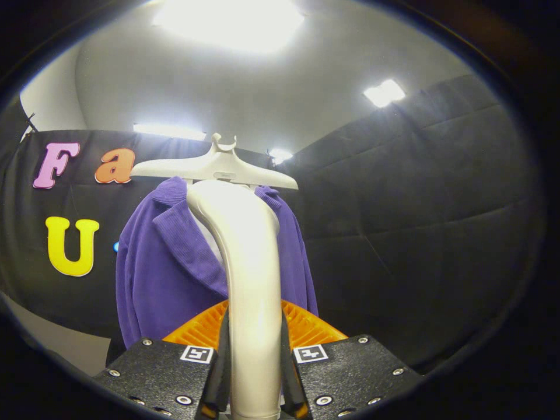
The photo places the point at column 282, row 122 at a depth of 112.7 in.
The point at column 184, row 130 sits 102.6 in from the camera.
From the viewpoint of this photo, the point at column 152, row 291 is 8.4 in away.
The point at column 108, row 269 lies at roughly 20.6 in from the camera.
Relative to the camera, the point at column 337, row 146 sits at a depth of 34.4 in.
Seen from the camera, the point at column 165, row 89 lies at a depth of 60.6 in.
